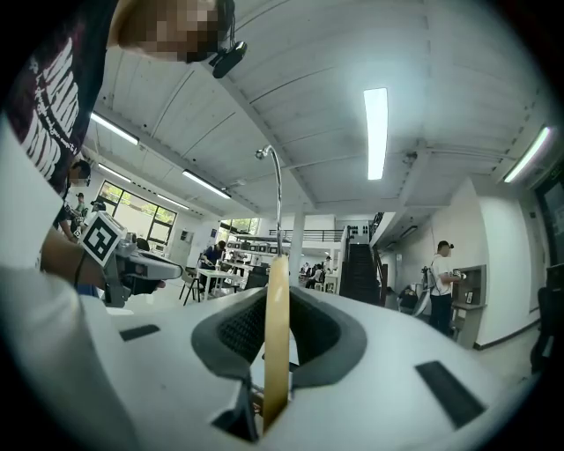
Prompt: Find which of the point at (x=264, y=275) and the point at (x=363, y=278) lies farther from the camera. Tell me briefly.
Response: the point at (x=363, y=278)

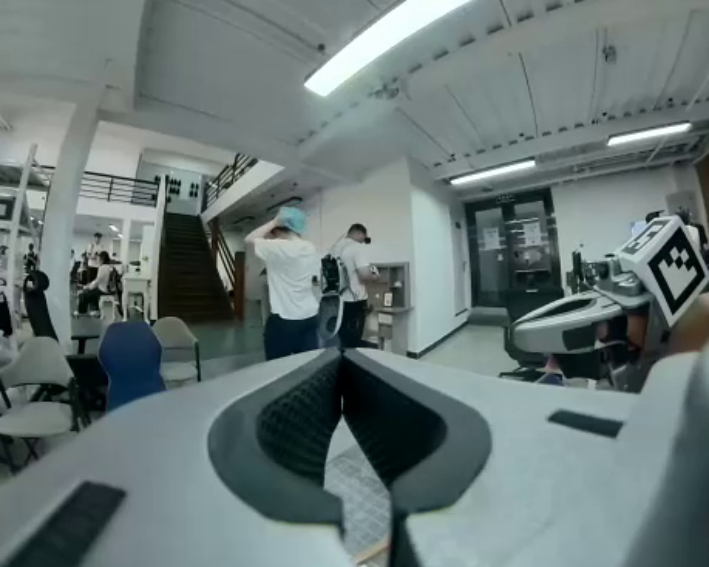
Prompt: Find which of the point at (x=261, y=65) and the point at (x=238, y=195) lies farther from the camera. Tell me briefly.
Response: the point at (x=238, y=195)

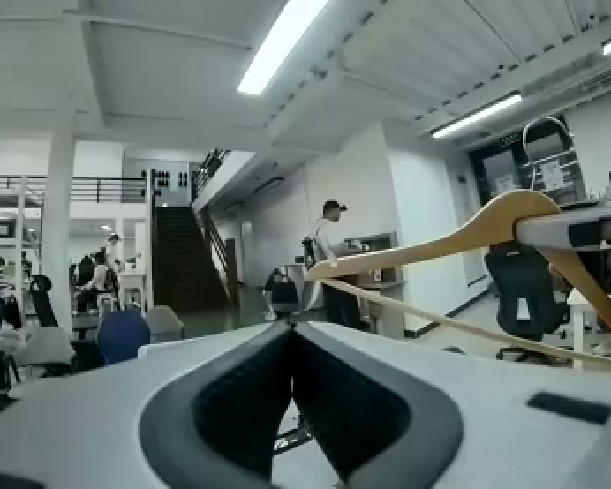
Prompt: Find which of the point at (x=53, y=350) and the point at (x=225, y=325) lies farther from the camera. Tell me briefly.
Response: the point at (x=225, y=325)

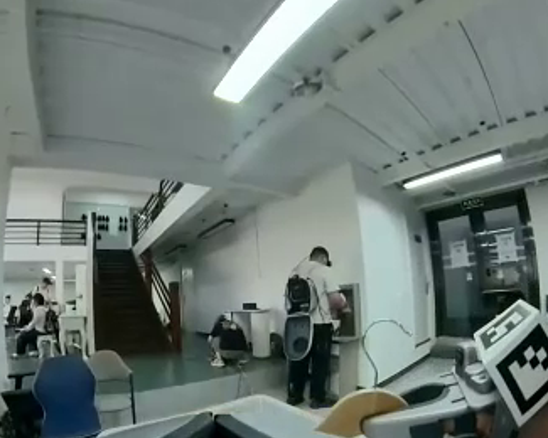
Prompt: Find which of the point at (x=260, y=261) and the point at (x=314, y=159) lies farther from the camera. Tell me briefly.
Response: the point at (x=260, y=261)

